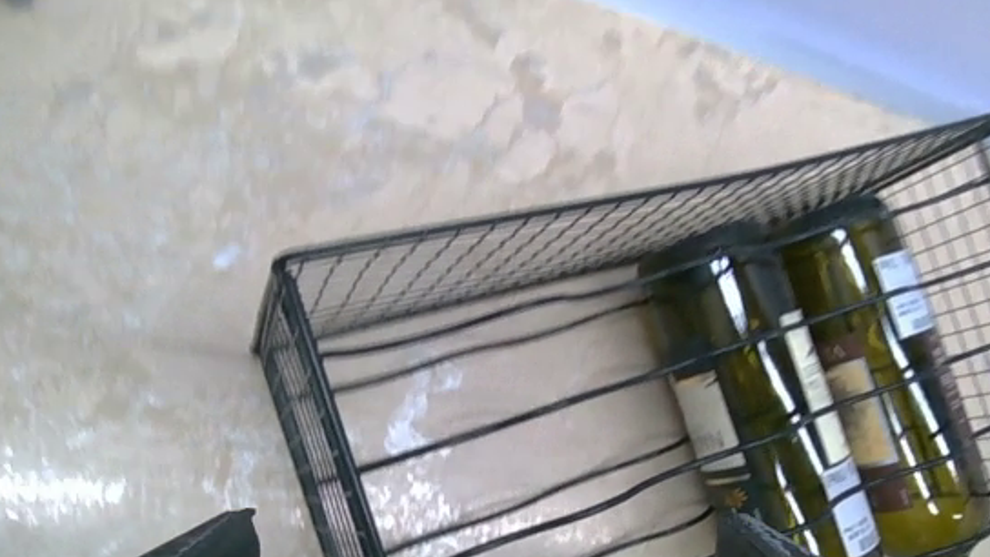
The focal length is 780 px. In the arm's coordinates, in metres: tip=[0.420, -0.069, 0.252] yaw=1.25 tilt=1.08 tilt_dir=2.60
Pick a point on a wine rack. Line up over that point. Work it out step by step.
Wine rack: pixel (539, 313)
Going straight down, the gripper lands at: (376, 537)
Gap right in the image ≈ 0.115 m
Gap up in the image ≈ 0.124 m
Image right, in the arm's axes = (cos(yaw), sin(yaw)) = (cos(1.25), sin(1.25)) = (0.315, 0.949)
Image up, in the arm's axes = (-sin(yaw), cos(yaw)) = (-0.949, 0.315)
Move = gap right × image right + gap up × image up = 0.115 × (0.315, 0.949) + 0.124 × (-0.949, 0.315) = (-0.081, 0.148) m
Goal = tip + move = (0.420, -0.069) + (-0.081, 0.148) = (0.339, 0.079) m
Length of the move = √((-0.081)² + 0.148²) = 0.169 m
Lined up already (within 0.02 m)? 0.169 ≥ 0.02, so no
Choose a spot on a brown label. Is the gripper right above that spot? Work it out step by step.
Brown label: pixel (865, 426)
Going straight down, the gripper lands at: (376, 537)
Gap right in the image ≈ 0.283 m
Gap up in the image ≈ 0.064 m
Image right, in the arm's axes = (cos(yaw), sin(yaw)) = (cos(1.25), sin(1.25)) = (0.315, 0.949)
Image up, in the arm's axes = (-sin(yaw), cos(yaw)) = (-0.949, 0.315)
Move = gap right × image right + gap up × image up = 0.283 × (0.315, 0.949) + 0.064 × (-0.949, 0.315) = (0.028, 0.289) m
Goal = tip + move = (0.420, -0.069) + (0.028, 0.289) = (0.448, 0.220) m
Length of the move = √(0.028² + 0.289²) = 0.290 m
Lined up (within 0.02 m)? 0.290 ≥ 0.02, so no
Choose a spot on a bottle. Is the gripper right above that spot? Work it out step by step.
Bottle: pixel (721, 299)
Going straight down, the gripper lands at: (376, 537)
Gap right in the image ≈ 0.181 m
Gap up in the image ≈ 0.119 m
Image right, in the arm's axes = (cos(yaw), sin(yaw)) = (cos(1.25), sin(1.25)) = (0.315, 0.949)
Image up, in the arm's axes = (-sin(yaw), cos(yaw)) = (-0.949, 0.315)
Move = gap right × image right + gap up × image up = 0.181 × (0.315, 0.949) + 0.119 × (-0.949, 0.315) = (-0.056, 0.209) m
Goal = tip + move = (0.420, -0.069) + (-0.056, 0.209) = (0.364, 0.140) m
Length of the move = √((-0.056)² + 0.209²) = 0.216 m
Lined up (within 0.02 m)? 0.216 ≥ 0.02, so no
